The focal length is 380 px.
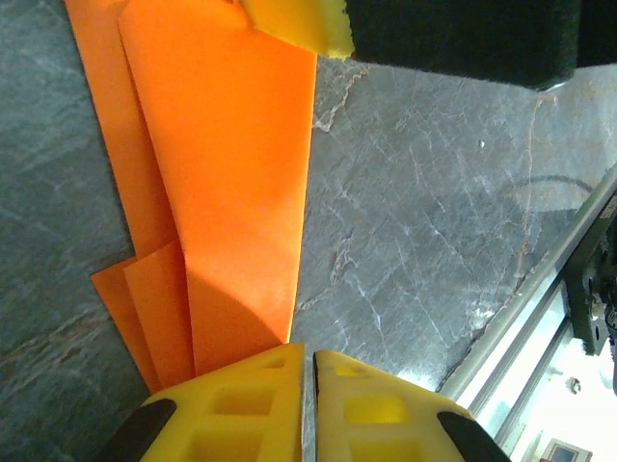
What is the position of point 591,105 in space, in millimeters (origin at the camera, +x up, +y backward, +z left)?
(90, -266, -204)

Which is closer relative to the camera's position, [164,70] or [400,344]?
[164,70]

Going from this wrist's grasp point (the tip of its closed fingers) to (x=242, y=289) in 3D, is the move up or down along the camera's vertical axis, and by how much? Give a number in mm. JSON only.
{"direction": "up", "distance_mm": 22}

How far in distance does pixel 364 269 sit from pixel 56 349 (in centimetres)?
8.1

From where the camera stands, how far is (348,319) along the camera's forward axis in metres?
0.11

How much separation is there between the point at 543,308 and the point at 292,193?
0.631 feet

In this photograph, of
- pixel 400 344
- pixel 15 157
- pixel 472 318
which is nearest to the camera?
pixel 15 157

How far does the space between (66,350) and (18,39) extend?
53 millimetres

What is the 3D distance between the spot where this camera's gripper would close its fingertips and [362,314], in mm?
30

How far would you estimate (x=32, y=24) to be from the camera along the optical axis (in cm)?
6.3

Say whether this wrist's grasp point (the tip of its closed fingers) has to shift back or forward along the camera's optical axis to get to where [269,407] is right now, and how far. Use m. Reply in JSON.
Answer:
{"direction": "back", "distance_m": 0.026}

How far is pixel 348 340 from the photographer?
0.11 m

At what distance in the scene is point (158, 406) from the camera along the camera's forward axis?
0.217 feet

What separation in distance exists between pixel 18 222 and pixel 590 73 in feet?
1.11

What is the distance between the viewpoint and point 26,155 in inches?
2.47

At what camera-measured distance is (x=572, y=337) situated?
0.24 m

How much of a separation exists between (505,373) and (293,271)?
0.15 metres

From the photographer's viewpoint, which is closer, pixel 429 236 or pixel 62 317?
pixel 62 317

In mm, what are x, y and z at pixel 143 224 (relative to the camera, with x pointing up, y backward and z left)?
(1, -74, 31)

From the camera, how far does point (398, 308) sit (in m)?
0.13

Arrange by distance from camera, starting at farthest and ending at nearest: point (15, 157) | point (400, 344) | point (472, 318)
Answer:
point (472, 318), point (400, 344), point (15, 157)

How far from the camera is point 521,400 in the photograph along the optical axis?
0.19m

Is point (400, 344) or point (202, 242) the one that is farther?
point (400, 344)

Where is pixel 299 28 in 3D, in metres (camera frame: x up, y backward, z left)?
(0.038, -0.070, 0.001)

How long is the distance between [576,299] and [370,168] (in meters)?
0.20

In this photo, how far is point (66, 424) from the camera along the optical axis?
0.219 feet

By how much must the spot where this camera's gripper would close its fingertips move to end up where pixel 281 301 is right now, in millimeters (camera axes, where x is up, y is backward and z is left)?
(18, 3, 7)
